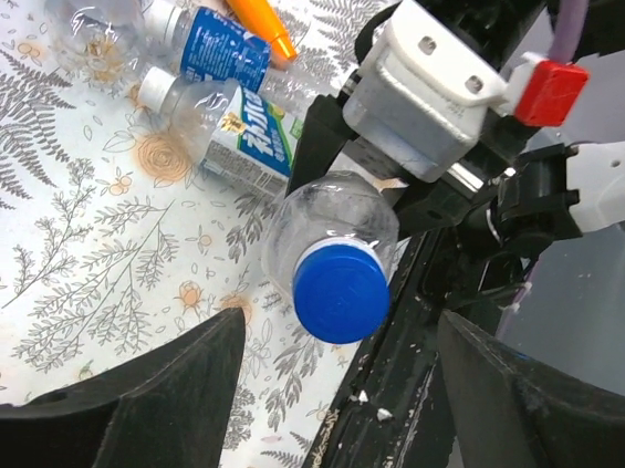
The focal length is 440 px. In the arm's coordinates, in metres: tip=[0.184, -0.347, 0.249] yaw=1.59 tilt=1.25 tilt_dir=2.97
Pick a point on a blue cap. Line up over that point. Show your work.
Blue cap: at (340, 288)
Where the gripper would land: (341, 319)
Error right in the picture: about -0.011 m
Error up in the picture: about 0.004 m
Picture right, in the arm's axes = (cos(yaw), sin(yaw)) = (cos(1.59), sin(1.59)) = (-0.019, 1.000)
Picture up, in the arm's axes = (-sin(yaw), cos(yaw)) = (-1.000, -0.019)
Move = error right * picture right + error up * picture up = -0.011 * (-0.019, 1.000) + 0.004 * (-1.000, -0.019) = (-0.004, -0.011) m
New position = tip + move = (0.184, -0.347) + (-0.004, -0.011) = (0.180, -0.358) m
Length of the move = sqrt((-0.004)^2 + (-0.011)^2) = 0.012 m
Lined up to begin with (within 0.02 m)? 0.012 < 0.02, so yes
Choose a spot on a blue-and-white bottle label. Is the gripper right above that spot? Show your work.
Blue-and-white bottle label: at (222, 52)
Where the gripper would land: (341, 319)
Error right in the picture: about -0.023 m
Error up in the picture: about 0.239 m
Picture right, in the arm's axes = (cos(yaw), sin(yaw)) = (cos(1.59), sin(1.59)) = (-0.019, 1.000)
Picture up, in the arm's axes = (-sin(yaw), cos(yaw)) = (-1.000, -0.019)
Move = error right * picture right + error up * picture up = -0.023 * (-0.019, 1.000) + 0.239 * (-1.000, -0.019) = (-0.239, -0.028) m
New position = tip + move = (0.184, -0.347) + (-0.239, -0.028) = (-0.055, -0.375) m
Length of the move = sqrt((-0.239)^2 + (-0.028)^2) = 0.241 m
Lined up (within 0.02 m)? 0.241 >= 0.02, so no
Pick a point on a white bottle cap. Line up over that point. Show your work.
White bottle cap: at (158, 81)
Where the gripper would land: (341, 319)
Error right in the picture: about -0.065 m
Error up in the picture: about 0.204 m
Picture right, in the arm's axes = (cos(yaw), sin(yaw)) = (cos(1.59), sin(1.59)) = (-0.019, 1.000)
Picture up, in the arm's axes = (-sin(yaw), cos(yaw)) = (-1.000, -0.019)
Move = error right * picture right + error up * picture up = -0.065 * (-0.019, 1.000) + 0.204 * (-1.000, -0.019) = (-0.203, -0.069) m
New position = tip + move = (0.184, -0.347) + (-0.203, -0.069) = (-0.019, -0.416) m
Length of the move = sqrt((-0.203)^2 + (-0.069)^2) = 0.214 m
Lined up to begin with (within 0.02 m)? 0.214 >= 0.02, so no
